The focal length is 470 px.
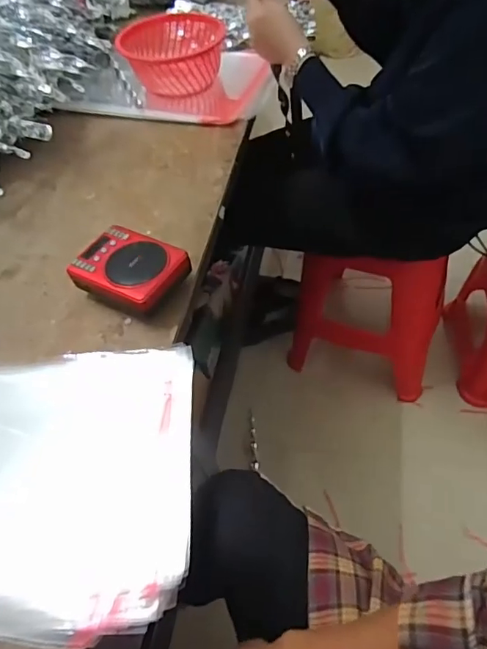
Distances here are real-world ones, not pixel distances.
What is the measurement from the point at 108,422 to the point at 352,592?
0.299m

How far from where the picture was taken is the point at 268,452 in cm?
141.8

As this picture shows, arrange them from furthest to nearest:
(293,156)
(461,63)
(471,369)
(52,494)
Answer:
(471,369) > (293,156) > (461,63) > (52,494)

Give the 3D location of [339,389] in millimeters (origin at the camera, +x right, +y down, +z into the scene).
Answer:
(294, 199, 1410)

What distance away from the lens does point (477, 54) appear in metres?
0.624

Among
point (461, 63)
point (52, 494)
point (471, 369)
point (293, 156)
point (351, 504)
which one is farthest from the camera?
point (351, 504)

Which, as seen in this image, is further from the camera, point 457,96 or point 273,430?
point 273,430

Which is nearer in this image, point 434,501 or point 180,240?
point 180,240

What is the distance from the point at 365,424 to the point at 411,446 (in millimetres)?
268

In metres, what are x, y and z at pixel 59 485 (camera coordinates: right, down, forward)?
(-0.173, 0.153, 0.462)

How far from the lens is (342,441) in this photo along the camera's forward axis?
140.4 cm

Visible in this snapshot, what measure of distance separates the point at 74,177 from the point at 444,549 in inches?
41.72

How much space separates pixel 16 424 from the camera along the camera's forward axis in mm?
484

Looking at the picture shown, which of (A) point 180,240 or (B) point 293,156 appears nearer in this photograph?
(A) point 180,240

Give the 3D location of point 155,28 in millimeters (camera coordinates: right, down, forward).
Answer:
(-154, -531, 893)

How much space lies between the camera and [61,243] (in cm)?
67.9

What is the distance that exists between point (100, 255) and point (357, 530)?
3.706ft

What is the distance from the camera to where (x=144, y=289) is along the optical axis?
1.763 feet

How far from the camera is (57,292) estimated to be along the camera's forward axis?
0.612 m

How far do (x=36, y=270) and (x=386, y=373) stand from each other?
102.4 centimetres

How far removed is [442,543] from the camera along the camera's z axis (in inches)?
40.43

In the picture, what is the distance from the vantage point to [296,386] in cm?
142.2

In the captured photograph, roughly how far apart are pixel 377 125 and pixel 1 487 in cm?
66.3
